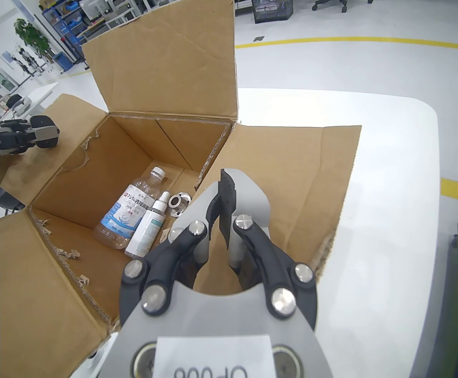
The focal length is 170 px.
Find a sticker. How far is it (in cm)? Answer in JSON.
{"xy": [123, 218], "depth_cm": 31.9}
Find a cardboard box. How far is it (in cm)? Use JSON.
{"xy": [164, 70], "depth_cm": 21.4}
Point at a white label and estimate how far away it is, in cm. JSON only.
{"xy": [237, 356], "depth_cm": 4.5}
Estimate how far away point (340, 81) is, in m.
1.195
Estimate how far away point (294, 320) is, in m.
0.051
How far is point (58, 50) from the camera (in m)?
4.081
